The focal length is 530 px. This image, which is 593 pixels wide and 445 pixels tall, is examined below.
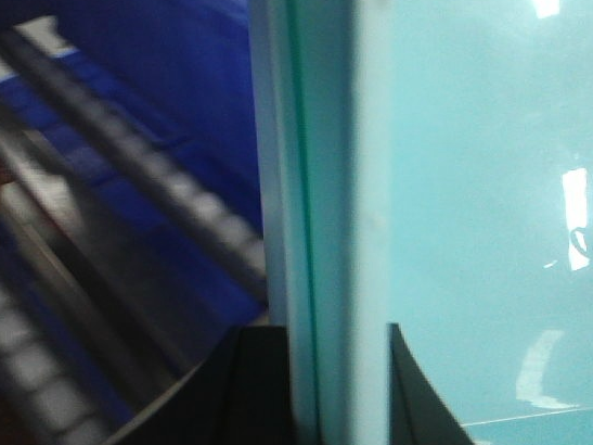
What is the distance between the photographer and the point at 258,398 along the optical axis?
8.7 cm

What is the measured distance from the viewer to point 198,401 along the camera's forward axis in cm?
8.3

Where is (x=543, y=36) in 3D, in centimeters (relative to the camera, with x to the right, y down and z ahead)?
(6.9, -5.2, 14.8)

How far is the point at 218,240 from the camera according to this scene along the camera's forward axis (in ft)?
1.565

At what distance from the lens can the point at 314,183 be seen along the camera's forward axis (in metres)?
0.076

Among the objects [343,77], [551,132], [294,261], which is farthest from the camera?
[551,132]

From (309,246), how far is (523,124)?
10.6 cm

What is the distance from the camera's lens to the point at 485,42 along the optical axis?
146 mm

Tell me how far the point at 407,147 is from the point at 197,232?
353mm

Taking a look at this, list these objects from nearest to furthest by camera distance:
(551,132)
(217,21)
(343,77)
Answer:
(343,77) < (551,132) < (217,21)

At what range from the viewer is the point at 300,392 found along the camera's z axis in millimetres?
83

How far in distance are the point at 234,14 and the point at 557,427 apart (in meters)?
0.333

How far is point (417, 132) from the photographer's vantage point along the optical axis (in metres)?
0.154

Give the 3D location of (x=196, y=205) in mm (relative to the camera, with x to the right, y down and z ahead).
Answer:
(-93, -16, 503)

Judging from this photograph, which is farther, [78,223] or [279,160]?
[78,223]

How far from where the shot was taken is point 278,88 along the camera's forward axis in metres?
0.082

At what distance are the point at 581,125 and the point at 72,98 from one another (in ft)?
1.873

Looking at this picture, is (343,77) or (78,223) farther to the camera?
(78,223)

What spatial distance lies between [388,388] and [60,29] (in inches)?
27.71

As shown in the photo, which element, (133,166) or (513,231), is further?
(133,166)

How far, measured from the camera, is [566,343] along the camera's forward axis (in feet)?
0.622

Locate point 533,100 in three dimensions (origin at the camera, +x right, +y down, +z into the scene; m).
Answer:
(0.070, -0.036, 0.156)
